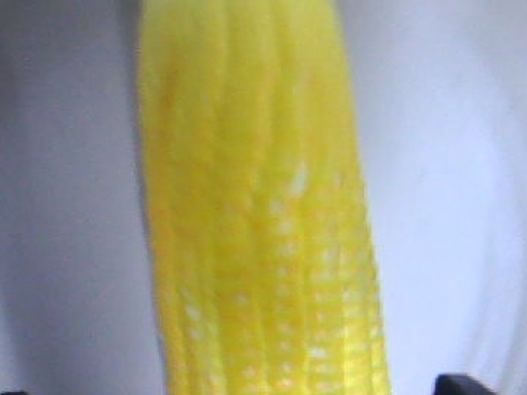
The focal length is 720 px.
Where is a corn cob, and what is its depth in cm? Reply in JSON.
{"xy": [270, 312], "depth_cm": 13.3}
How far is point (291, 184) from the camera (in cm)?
12.9
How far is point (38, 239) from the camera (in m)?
0.179
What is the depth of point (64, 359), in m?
0.186
